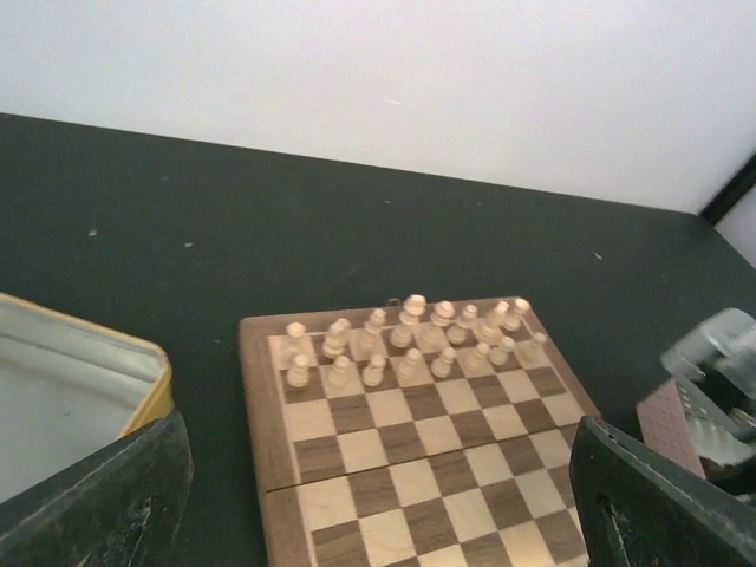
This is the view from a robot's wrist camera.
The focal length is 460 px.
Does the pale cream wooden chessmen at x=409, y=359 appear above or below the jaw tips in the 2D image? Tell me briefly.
The pale cream wooden chessmen at x=409, y=359 appears above the jaw tips in the 2D image.
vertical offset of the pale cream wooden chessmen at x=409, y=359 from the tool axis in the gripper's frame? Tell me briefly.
Move the gripper 13.4 centimeters down.
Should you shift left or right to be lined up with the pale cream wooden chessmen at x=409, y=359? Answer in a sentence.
The pale cream wooden chessmen at x=409, y=359 lies to the gripper's right.
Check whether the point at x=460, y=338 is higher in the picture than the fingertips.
Yep.
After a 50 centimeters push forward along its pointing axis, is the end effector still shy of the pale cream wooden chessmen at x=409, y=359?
nope
